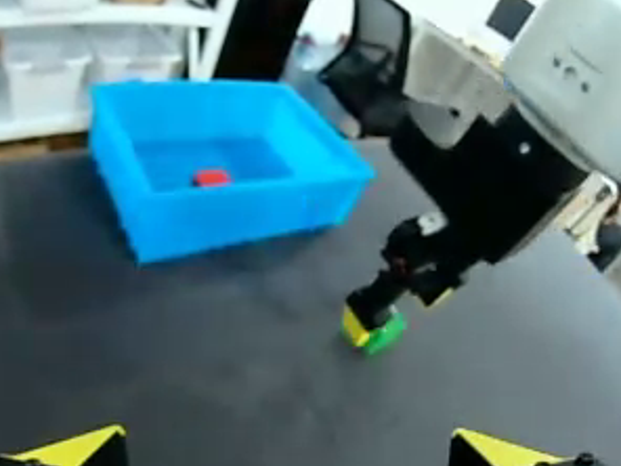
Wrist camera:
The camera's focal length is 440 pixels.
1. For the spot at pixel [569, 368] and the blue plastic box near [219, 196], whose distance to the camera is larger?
The spot at pixel [569, 368].
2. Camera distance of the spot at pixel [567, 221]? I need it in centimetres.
167.8 cm.
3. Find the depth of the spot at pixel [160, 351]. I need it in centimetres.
27.8 cm.
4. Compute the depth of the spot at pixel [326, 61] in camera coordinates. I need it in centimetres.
205.4 cm.
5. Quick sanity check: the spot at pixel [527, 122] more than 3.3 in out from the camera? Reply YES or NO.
YES.
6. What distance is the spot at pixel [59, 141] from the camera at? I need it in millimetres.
1391 mm.
